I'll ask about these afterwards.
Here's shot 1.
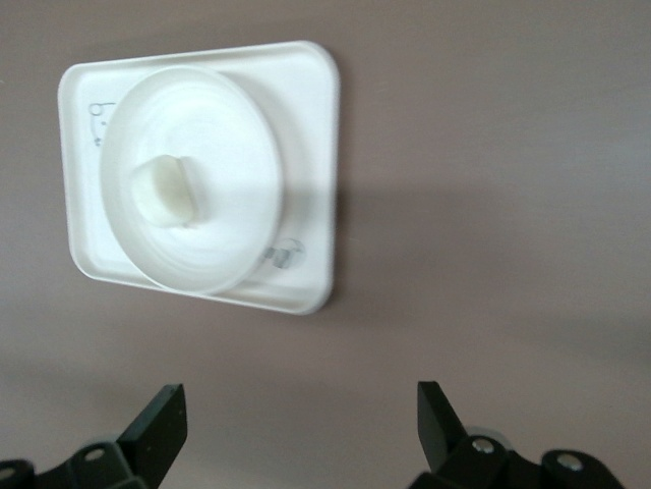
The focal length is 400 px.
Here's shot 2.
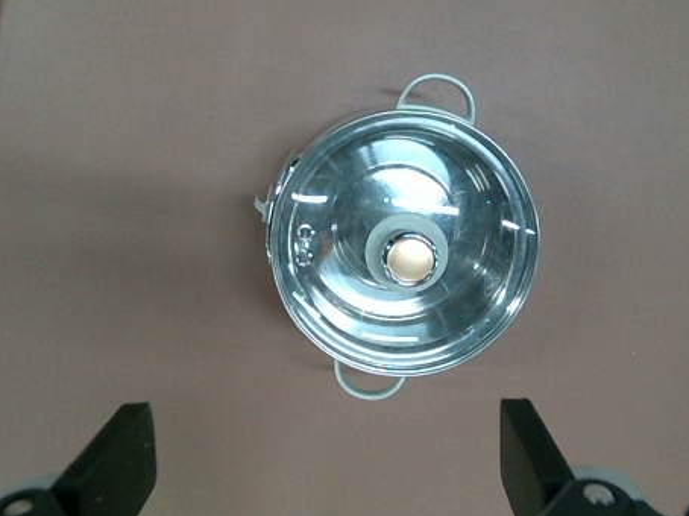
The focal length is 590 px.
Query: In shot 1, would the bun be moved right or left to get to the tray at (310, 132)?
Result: right
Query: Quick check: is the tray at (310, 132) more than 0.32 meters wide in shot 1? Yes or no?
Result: no
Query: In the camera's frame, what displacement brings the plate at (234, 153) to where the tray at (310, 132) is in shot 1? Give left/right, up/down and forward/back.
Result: right 0.068 meters, then up 0.010 meters, then back 0.027 meters
